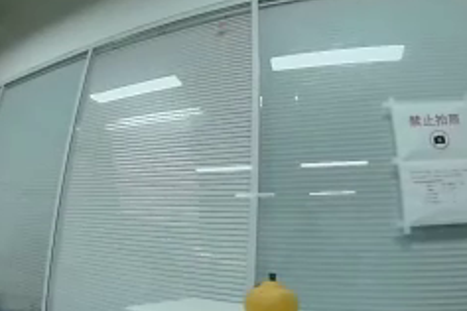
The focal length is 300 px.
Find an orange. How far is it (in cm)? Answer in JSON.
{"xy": [272, 304], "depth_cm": 46.9}
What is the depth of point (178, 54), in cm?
145.4
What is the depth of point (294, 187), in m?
1.055
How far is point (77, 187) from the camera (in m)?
1.493
